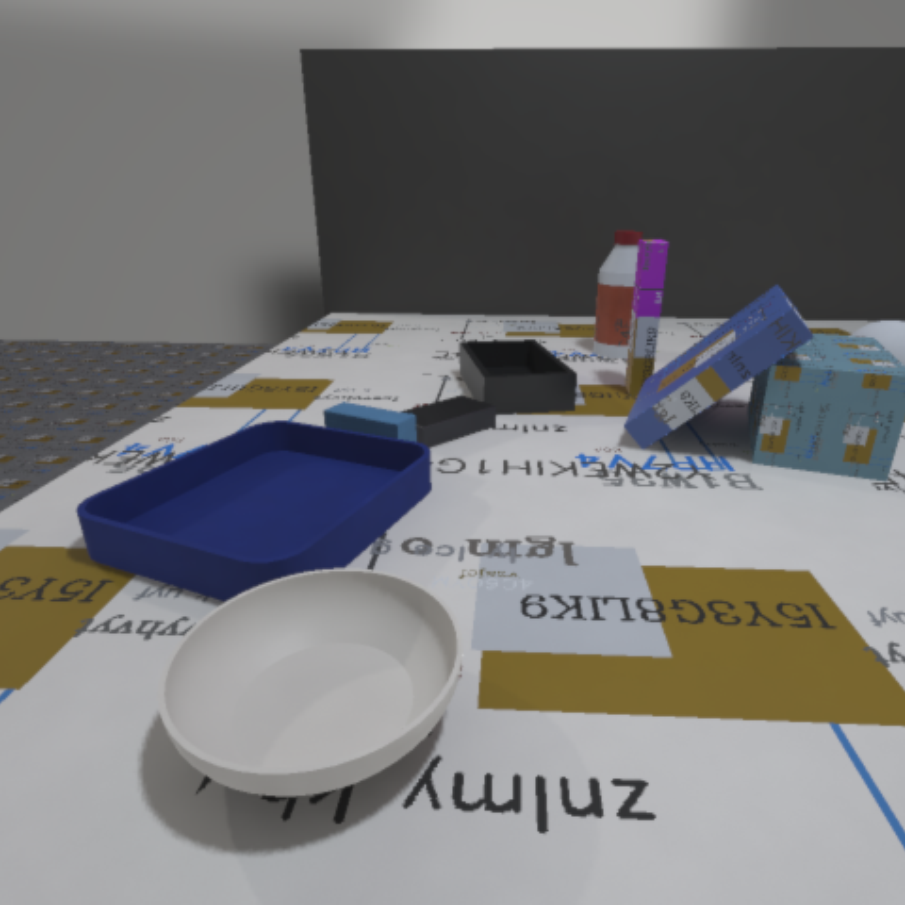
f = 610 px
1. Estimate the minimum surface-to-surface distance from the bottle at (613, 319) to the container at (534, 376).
0.107 m.
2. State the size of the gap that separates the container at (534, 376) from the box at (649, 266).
0.064 m.
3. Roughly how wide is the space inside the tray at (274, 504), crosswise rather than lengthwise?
0.128 m.
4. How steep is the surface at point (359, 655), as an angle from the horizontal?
0 deg.
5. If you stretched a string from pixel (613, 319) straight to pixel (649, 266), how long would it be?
0.167 m.
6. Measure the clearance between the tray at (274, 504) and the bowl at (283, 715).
0.017 m.
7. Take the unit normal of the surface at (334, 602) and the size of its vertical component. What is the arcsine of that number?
34 deg.
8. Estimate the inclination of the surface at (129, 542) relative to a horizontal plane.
89 deg.
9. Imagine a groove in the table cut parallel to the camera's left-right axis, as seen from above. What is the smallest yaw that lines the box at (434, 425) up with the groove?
41 deg.
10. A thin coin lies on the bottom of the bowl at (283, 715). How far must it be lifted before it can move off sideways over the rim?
0.023 m.
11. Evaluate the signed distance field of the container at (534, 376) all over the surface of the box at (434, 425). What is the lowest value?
0.011 m.
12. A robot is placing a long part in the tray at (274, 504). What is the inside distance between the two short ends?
0.145 m.
